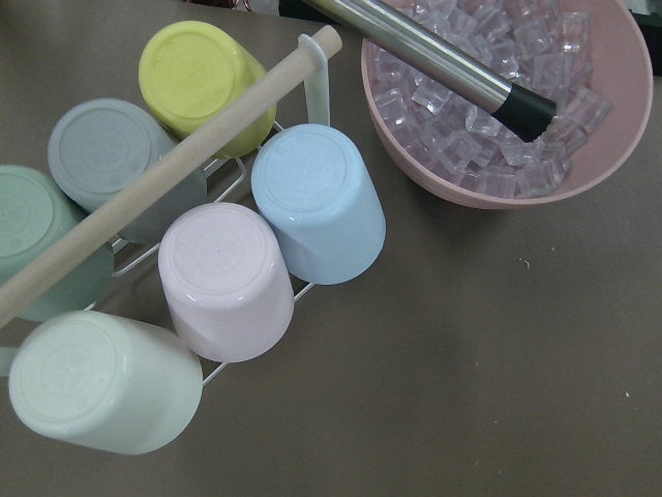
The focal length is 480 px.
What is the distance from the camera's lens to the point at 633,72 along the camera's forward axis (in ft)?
1.096

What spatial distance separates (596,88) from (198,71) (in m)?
0.297

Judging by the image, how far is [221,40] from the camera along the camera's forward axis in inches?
9.83

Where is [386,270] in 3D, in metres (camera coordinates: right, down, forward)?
(0.044, 0.016, 0.387)

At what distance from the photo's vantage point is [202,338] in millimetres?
254

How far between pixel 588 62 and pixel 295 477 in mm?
381

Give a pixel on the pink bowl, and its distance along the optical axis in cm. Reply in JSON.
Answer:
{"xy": [632, 113], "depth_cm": 32.7}

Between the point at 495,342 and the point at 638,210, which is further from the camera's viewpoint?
the point at 638,210

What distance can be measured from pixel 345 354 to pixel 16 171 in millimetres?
246

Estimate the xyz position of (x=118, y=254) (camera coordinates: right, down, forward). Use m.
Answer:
(-0.170, 0.002, 0.384)

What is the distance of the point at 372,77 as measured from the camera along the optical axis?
1.149 feet

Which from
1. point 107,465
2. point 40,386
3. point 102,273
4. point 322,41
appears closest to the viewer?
point 40,386

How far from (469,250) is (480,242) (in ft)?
0.038

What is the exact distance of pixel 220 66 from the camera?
25.0cm

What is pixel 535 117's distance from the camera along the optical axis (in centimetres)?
32.1

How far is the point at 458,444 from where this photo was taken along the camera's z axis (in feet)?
1.182

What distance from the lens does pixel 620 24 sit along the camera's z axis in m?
0.339

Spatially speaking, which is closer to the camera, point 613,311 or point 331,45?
point 331,45
